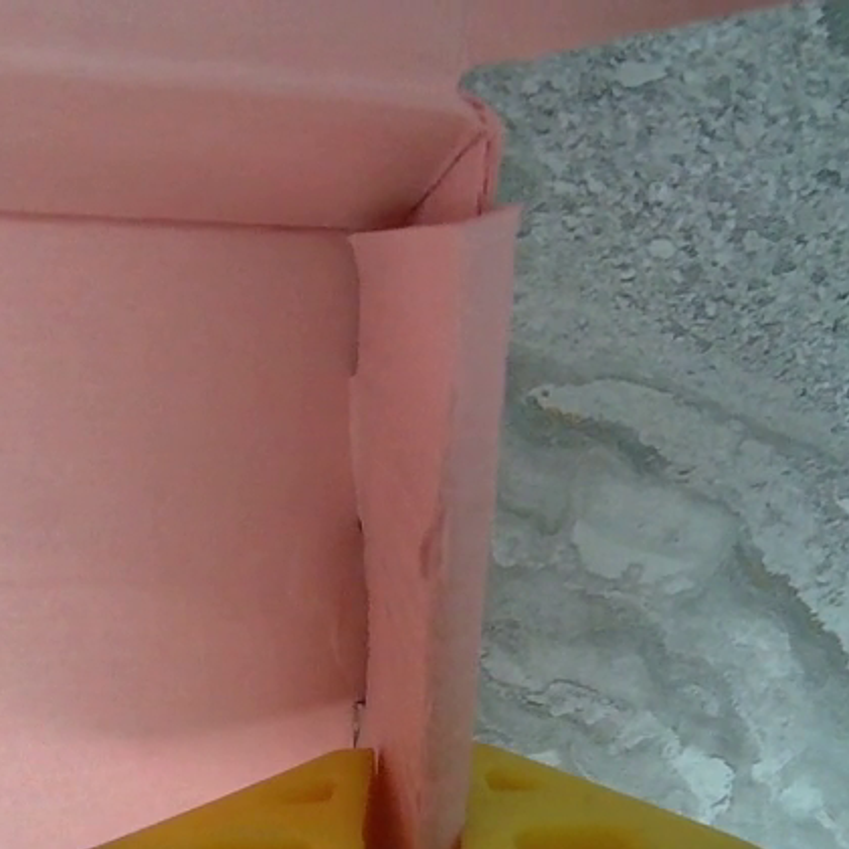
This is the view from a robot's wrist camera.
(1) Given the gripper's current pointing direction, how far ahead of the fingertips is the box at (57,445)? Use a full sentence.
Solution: The along-axis distance from the fingertips to the box at (57,445) works out to 1.5 cm.
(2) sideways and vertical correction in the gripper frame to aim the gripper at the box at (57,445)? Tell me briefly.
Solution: Shift 4.1 cm to the left and 3.7 cm up.
